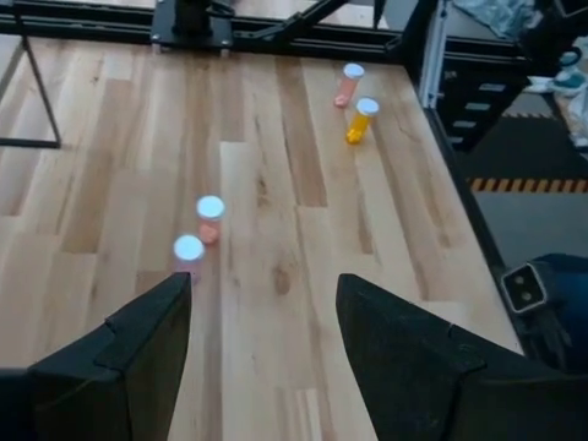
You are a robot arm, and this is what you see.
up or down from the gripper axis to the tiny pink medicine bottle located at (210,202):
down
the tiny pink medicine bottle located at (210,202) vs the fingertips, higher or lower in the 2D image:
higher
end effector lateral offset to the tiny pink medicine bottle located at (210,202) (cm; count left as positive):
+3.6
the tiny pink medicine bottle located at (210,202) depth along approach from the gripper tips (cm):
28.4
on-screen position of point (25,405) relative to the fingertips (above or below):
below
